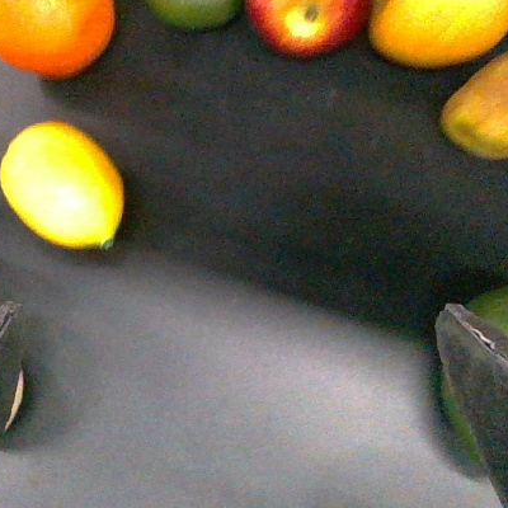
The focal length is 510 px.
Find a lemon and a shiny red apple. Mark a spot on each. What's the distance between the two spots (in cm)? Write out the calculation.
Lemon: pixel (62, 184), depth ≈ 28.6 cm
Shiny red apple: pixel (307, 0), depth ≈ 31.2 cm
Gap across the image ≈ 18.5 cm
Depth gap = 31.2 − 28.6 = 2.6 cm
Total distance = √(gap across the image² + depth gap²) = √(18.5² + 2.6²) = 18.7 cm
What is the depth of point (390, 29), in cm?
31.0
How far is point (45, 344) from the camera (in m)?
0.309
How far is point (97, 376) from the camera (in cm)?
29.5
